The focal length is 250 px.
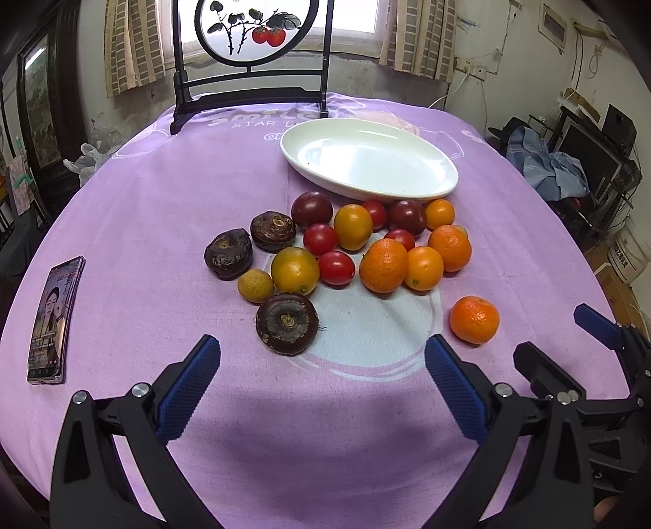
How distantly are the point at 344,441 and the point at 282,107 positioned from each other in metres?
0.632

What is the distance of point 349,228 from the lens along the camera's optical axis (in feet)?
0.711

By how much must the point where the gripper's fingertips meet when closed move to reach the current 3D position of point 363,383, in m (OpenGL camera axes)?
(0.029, -0.044, -0.026)

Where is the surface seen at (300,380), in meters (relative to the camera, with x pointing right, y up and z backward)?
(-0.015, -0.076, -0.157)

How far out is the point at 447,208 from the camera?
0.248 m

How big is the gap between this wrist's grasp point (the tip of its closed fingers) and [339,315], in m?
0.062

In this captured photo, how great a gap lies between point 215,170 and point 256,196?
10.0cm

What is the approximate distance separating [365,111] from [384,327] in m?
0.525

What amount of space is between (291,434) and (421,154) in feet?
1.380

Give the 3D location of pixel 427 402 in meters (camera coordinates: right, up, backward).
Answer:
(0.075, -0.095, -0.147)

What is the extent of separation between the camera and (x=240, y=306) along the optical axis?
0.622 ft

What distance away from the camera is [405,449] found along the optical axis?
127 millimetres

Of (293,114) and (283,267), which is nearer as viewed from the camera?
(283,267)

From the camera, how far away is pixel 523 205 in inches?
12.83

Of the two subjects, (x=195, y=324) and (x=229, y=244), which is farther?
(x=229, y=244)

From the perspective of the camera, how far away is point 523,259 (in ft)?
0.799

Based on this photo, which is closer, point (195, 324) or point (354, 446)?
point (354, 446)

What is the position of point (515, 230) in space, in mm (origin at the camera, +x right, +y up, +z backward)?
(279, 54, -278)

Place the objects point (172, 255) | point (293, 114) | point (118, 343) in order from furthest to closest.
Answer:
point (293, 114)
point (172, 255)
point (118, 343)

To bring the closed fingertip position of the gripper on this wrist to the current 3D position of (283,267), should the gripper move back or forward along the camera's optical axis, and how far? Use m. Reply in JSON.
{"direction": "forward", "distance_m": 0.049}

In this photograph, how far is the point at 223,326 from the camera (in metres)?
0.178

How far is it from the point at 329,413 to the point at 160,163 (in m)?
0.429

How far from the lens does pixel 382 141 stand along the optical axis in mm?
387

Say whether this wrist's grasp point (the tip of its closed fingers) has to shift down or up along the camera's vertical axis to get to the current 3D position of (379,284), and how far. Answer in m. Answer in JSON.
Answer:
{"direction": "up", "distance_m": 0.023}

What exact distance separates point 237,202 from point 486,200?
357mm

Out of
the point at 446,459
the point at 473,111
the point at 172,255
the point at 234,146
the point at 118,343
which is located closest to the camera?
the point at 446,459

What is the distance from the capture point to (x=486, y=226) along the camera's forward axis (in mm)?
278
